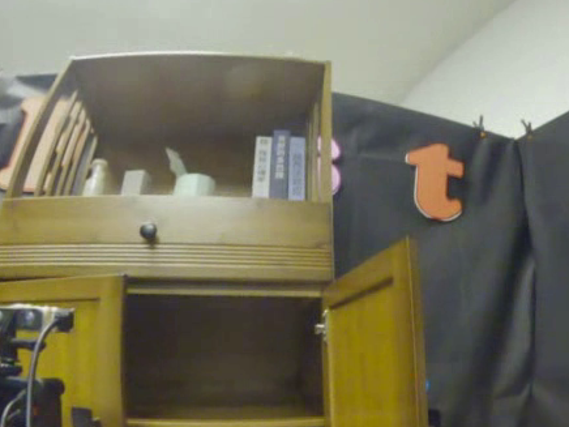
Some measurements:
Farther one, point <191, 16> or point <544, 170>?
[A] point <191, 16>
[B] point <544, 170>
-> A
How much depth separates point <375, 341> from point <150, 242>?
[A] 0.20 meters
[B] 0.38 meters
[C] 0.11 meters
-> A
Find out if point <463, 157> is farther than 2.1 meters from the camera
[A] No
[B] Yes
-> A
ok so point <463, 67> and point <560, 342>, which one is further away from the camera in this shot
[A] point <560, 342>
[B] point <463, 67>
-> B
